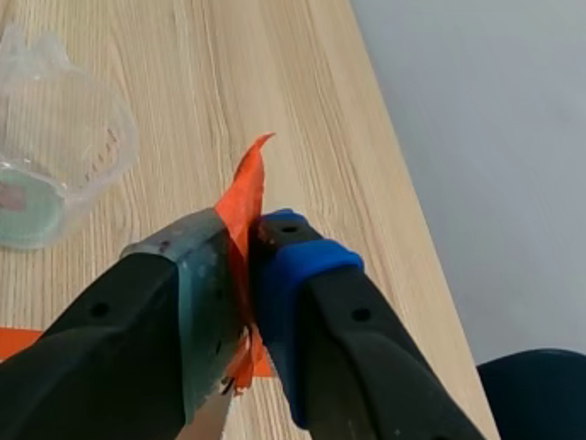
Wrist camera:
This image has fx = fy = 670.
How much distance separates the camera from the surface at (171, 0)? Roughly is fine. 65 centimetres
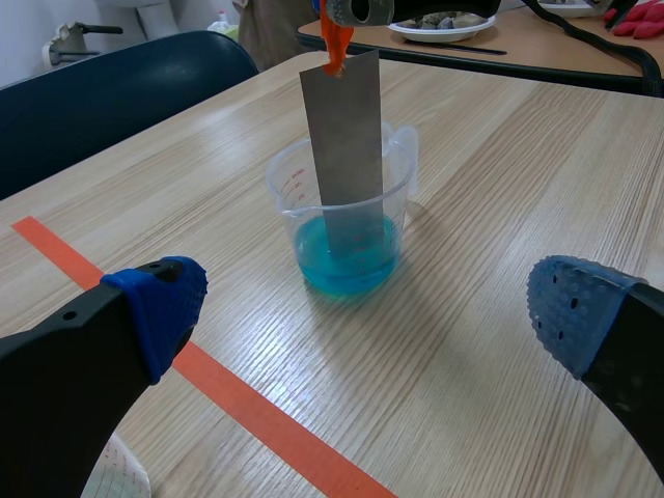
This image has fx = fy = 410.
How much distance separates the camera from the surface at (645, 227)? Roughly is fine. 31 centimetres
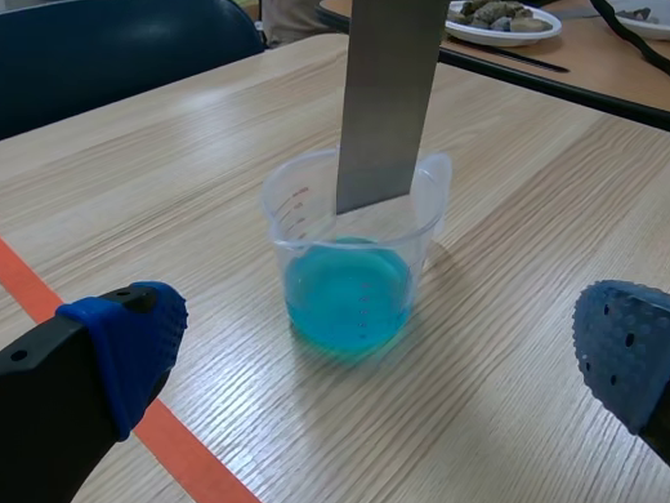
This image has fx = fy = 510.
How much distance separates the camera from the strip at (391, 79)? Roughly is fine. 22 centimetres
